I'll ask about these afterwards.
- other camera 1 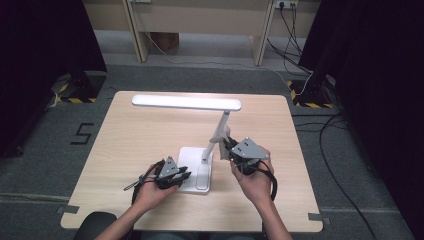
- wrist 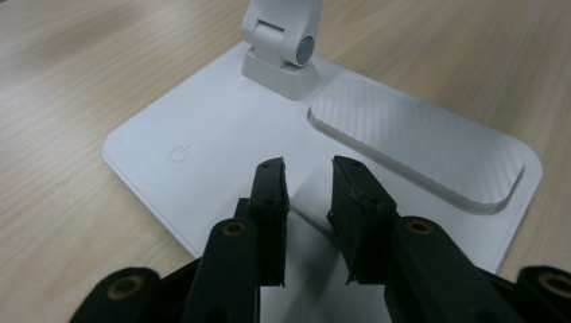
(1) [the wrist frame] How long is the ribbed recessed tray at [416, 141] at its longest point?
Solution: I'd guess 8.8 cm.
